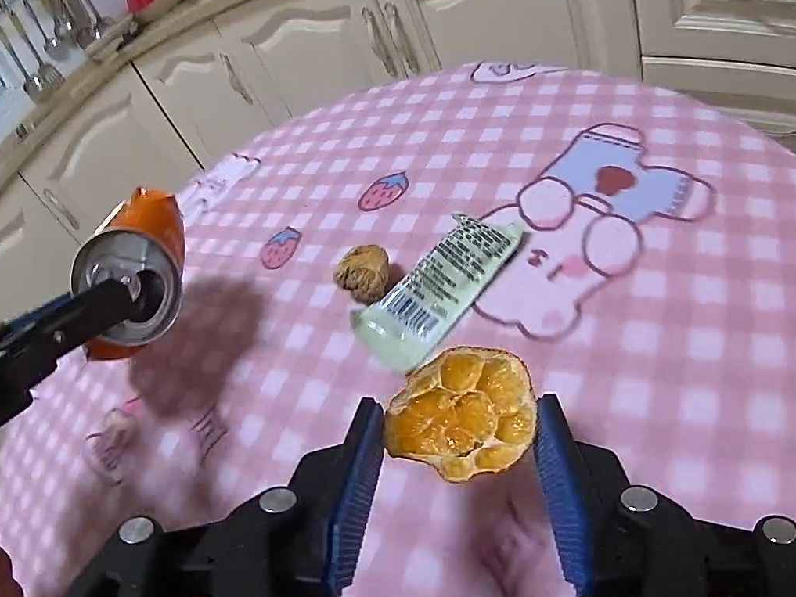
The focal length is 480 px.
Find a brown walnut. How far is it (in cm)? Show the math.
Location: (362, 274)
Endpoints: (348, 294), (385, 249)
Size in the image = √((385 − 348)² + (294 − 249)²) = 58 px
Actual size ≈ 2.5 cm
Distance from the camera = focal length × actual size / size in the image = 480 × 2.5 / 58 = 20.7 cm
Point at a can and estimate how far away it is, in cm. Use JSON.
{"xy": [131, 276], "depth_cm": 16.7}
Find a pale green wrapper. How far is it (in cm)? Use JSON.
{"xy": [441, 292], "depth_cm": 20.1}
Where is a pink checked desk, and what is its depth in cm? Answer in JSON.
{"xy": [730, 354], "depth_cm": 14.7}
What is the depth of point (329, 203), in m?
0.271
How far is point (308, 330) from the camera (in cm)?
21.3
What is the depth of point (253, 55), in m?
0.851
